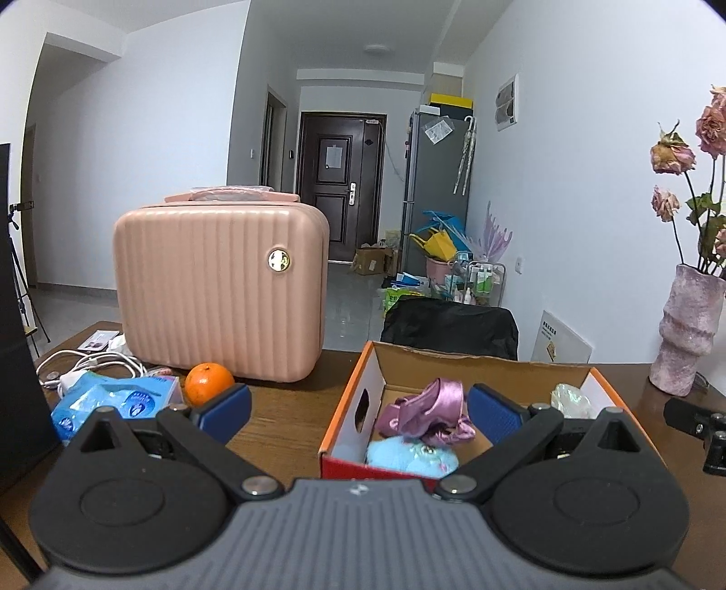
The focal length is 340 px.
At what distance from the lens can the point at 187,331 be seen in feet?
1.356

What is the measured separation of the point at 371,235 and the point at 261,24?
3133 mm

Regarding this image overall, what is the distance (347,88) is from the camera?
3960 mm

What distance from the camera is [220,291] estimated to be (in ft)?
1.301

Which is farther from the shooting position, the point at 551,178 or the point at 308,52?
the point at 308,52

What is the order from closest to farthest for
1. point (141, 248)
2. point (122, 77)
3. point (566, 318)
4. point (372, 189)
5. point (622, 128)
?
point (141, 248) → point (622, 128) → point (566, 318) → point (122, 77) → point (372, 189)

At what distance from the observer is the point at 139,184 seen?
2.366 meters

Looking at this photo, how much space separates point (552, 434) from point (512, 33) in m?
2.573

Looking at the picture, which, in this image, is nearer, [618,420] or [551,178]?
[618,420]

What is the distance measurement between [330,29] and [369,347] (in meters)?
3.501

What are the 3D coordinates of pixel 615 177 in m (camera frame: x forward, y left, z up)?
(0.883, -0.898, 0.445)

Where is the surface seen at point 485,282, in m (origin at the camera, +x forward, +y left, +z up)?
(1.846, -0.709, 0.118)

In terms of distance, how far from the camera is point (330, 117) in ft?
13.717

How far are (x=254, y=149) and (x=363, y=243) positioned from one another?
222.5cm

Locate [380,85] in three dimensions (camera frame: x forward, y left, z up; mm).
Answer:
(3880, -258, 2934)

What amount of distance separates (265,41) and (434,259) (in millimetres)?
2635

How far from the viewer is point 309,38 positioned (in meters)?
2.748

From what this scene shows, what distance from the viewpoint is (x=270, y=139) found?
3.549 metres

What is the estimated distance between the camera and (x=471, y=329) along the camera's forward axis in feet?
3.908

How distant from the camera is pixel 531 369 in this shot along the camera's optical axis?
41.5 centimetres

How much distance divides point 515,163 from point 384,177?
9.298ft

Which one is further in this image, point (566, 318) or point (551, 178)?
point (551, 178)

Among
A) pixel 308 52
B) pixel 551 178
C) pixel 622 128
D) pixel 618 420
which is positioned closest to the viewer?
pixel 618 420
